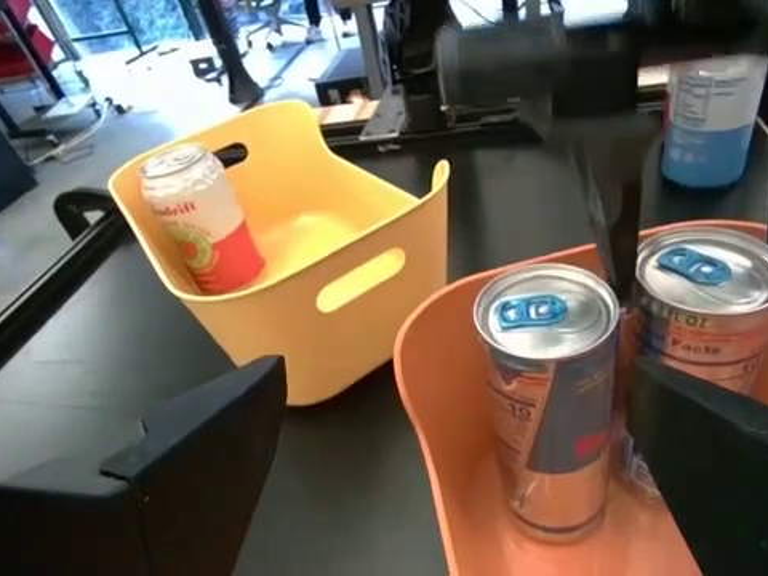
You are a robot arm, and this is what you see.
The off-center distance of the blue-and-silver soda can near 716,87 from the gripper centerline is 24 cm to the right.
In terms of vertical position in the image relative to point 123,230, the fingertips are further down.
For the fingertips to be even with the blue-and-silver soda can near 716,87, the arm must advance 36 cm.
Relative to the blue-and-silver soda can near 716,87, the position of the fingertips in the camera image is lower.
